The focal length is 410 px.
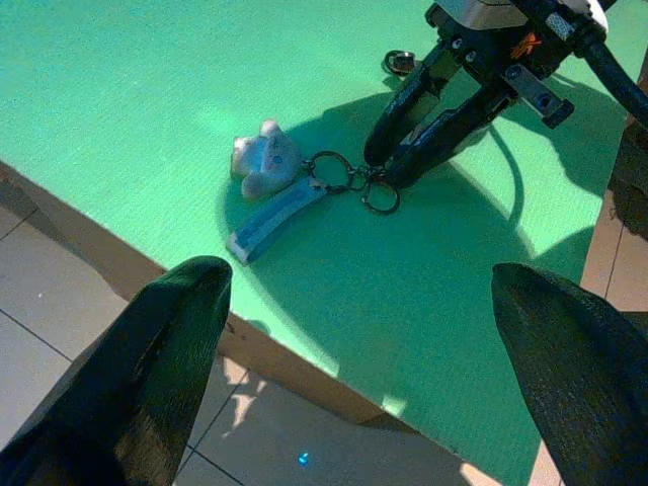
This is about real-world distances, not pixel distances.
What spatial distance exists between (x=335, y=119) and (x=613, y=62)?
0.153 m

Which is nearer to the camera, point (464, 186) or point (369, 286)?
point (369, 286)

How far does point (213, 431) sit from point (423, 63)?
2.212 feet

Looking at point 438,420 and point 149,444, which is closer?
point 149,444

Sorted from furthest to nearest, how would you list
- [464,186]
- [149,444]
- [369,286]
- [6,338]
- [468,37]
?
[6,338], [464,186], [369,286], [468,37], [149,444]

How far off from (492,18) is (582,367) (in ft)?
0.507

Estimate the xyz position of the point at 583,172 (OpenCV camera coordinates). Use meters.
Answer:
(0.168, -0.051, 0.274)

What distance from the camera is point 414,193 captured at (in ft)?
0.800

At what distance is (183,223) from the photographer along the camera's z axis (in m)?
0.215

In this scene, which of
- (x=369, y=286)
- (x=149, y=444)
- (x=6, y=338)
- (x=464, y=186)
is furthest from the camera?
(x=6, y=338)

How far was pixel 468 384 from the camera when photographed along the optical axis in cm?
19.5

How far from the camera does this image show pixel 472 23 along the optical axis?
0.567 ft

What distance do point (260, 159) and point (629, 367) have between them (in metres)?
0.185

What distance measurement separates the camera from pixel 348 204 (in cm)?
23.4

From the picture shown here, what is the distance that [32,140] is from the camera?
22.3 centimetres

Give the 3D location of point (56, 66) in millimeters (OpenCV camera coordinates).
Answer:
(-170, -113, 250)

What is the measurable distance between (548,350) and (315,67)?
0.258m

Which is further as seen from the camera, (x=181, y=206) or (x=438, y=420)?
(x=181, y=206)

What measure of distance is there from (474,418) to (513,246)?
0.101 meters

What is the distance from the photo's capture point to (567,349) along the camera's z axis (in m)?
0.073

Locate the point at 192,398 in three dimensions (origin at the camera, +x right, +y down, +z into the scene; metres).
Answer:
(-0.028, 0.030, 0.083)

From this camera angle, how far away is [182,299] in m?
0.074

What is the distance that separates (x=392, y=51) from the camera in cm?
29.8
